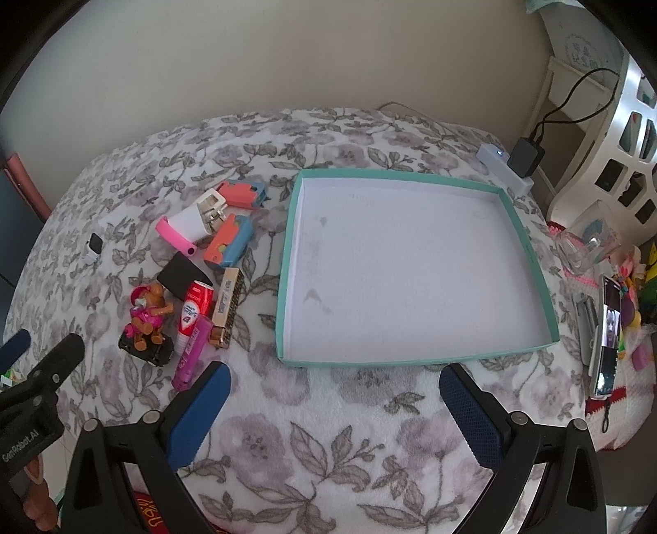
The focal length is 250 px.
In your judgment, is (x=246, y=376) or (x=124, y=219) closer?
(x=246, y=376)

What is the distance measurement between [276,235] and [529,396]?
34.0 centimetres

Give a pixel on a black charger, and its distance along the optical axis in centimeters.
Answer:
(527, 158), 27.4 centimeters

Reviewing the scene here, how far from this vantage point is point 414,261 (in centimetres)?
26.2

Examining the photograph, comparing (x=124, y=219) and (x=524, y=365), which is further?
(x=124, y=219)

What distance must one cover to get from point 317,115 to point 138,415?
573 millimetres

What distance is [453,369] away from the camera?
94 mm

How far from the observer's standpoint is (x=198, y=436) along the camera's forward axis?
0.07m

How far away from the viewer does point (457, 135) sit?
398 mm

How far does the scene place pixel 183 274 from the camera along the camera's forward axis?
0.759 ft

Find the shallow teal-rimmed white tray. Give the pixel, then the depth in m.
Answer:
[529,263], 0.243 m

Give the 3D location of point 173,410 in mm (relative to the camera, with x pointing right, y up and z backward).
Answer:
(-54, -41, -66)

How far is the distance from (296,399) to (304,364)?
1.42 inches

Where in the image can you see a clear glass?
(587, 246)

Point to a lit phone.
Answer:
(609, 336)

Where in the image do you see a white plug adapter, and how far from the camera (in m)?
(199, 217), 0.247 m

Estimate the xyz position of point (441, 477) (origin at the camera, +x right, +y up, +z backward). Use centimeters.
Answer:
(9.6, -16.7, -16.4)

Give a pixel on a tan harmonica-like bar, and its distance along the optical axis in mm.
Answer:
(226, 306), 223 mm

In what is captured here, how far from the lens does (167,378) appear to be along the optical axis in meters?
0.21

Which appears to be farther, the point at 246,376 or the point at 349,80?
the point at 349,80

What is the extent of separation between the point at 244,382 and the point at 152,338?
10.3 cm

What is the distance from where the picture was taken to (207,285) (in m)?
0.22

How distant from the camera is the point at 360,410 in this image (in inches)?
7.79
